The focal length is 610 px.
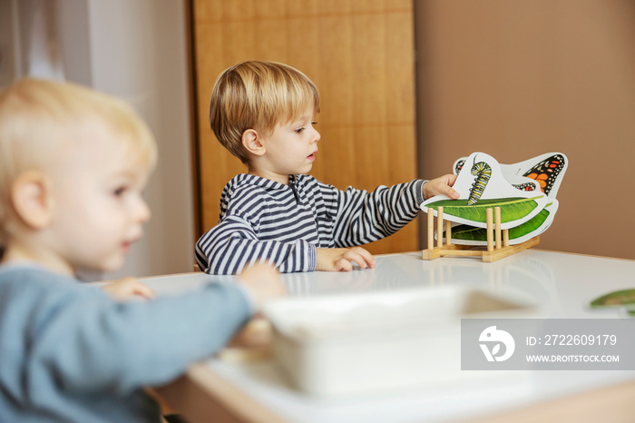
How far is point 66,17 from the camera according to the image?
10.2 ft

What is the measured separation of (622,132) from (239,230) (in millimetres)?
1243

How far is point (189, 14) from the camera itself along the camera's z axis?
2670 mm

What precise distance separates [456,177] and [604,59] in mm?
914

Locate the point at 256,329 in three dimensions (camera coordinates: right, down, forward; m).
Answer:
(-0.05, 0.10, 0.51)

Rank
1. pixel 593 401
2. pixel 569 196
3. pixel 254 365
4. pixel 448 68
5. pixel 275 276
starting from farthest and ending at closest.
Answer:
pixel 448 68, pixel 569 196, pixel 275 276, pixel 254 365, pixel 593 401

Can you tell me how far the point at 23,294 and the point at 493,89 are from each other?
198cm

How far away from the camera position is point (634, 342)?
49cm

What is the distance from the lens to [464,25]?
2291 mm

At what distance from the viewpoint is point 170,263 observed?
3.05m

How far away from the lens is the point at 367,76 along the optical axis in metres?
2.44

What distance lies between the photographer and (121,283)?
0.69m

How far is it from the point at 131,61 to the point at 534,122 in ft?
6.34

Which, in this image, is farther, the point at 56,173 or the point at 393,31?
the point at 393,31

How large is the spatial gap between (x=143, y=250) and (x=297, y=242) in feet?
7.31

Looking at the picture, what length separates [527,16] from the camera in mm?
2016

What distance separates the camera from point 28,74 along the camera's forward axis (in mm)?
3766

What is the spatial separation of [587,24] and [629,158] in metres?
0.43

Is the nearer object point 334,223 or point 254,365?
point 254,365

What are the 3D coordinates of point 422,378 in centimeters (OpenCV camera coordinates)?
(7, 11, 40)

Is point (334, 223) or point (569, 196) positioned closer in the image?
point (334, 223)

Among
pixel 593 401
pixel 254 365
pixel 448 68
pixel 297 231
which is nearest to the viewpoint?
pixel 593 401

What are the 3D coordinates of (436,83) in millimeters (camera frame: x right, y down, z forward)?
(477, -510, 2432)
